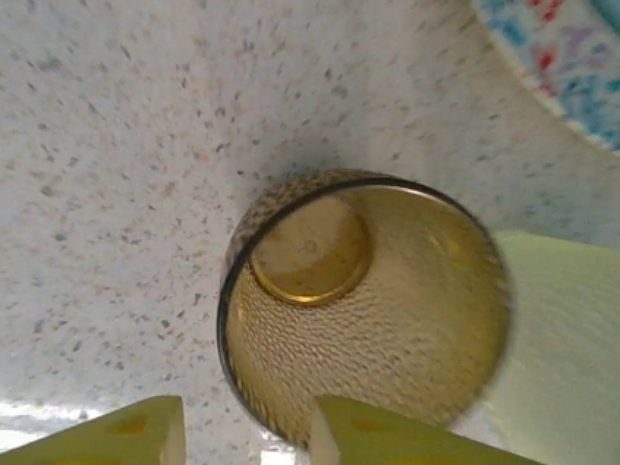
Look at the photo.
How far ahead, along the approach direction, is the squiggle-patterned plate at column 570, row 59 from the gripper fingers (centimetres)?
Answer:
12.5 cm
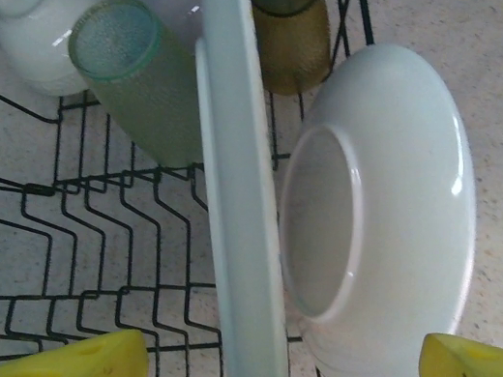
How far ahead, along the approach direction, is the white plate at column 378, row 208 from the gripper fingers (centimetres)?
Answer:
7.5 cm
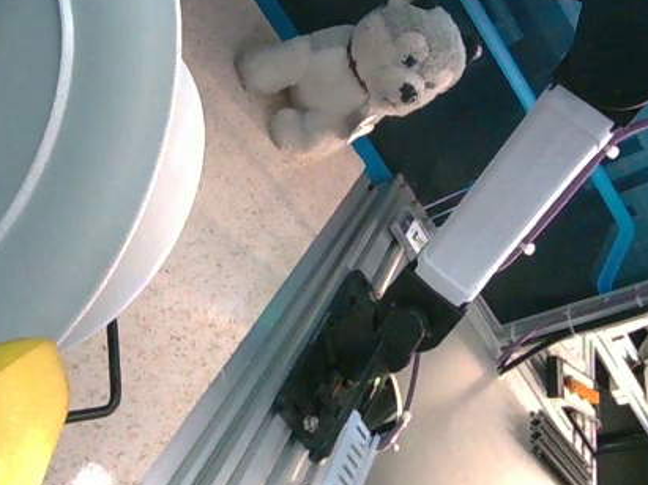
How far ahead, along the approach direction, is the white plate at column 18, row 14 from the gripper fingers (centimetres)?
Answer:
16.4 cm
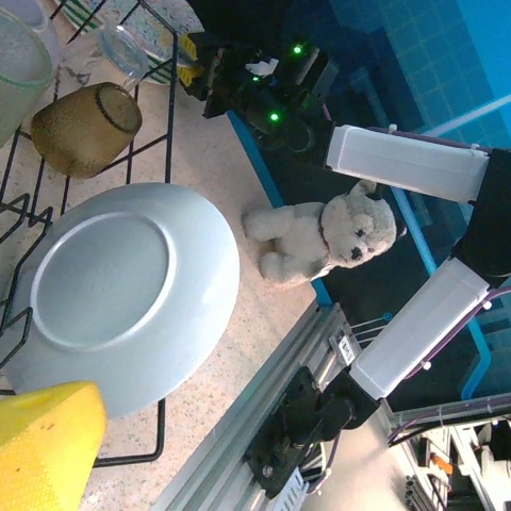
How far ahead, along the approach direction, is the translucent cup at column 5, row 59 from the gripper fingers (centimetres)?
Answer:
21.2 cm
